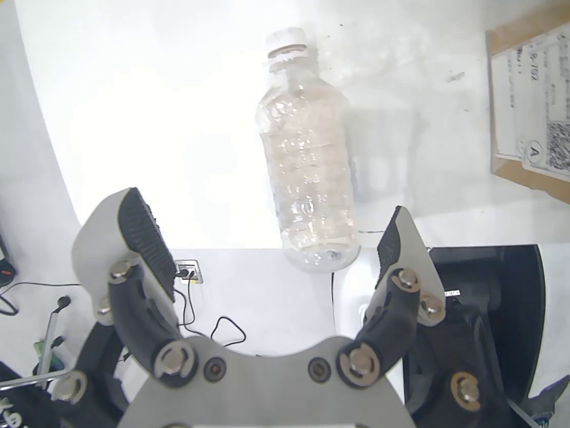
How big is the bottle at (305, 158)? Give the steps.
Physical size ≈ 18.1 cm
Edges: (293, 27), (316, 271)
Size in pixels = √((316 − 293)² + (271 − 27)²) = 245 px
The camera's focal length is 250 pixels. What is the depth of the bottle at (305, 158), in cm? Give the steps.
Distance = focal length × physical size / size in pixels = 250 × 18.1 / 245 = 18.5 cm
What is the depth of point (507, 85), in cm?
15.9
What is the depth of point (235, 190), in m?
0.25
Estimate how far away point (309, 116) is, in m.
0.18
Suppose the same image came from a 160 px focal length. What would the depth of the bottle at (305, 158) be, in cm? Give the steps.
Distance = focal length × physical size / size in pixels = 160 × 18.1 / 245 = 11.8 cm
